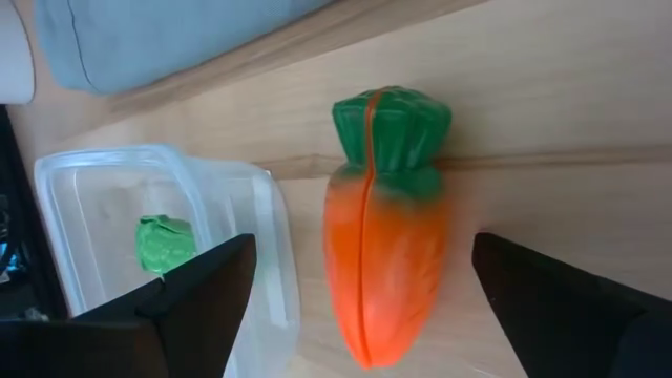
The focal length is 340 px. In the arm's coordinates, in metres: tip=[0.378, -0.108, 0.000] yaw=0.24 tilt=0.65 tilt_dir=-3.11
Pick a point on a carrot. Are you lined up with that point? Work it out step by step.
Carrot: at (385, 206)
Spot straight below the gripper: (381, 244)
Gap right in the picture ≈ 0.013 m
Gap up in the picture ≈ 0.020 m
Picture right, in the arm's axes = (cos(yaw), sin(yaw)) = (cos(0.24), sin(0.24)) = (0.971, 0.238)
Picture up, in the arm's axes = (-sin(yaw), cos(yaw)) = (-0.238, 0.971)
Move = gap right × picture right + gap up × picture up = 0.013 × (0.971, 0.238) + 0.020 × (-0.238, 0.971) = (0.008, 0.023) m
New position = tip + move = (0.378, -0.108) + (0.008, 0.023) = (0.386, -0.085) m
Distance to move = √(0.008² + 0.023²) = 0.024 m
Lined up (within 0.02 m)? 0.024 ≥ 0.02, so no
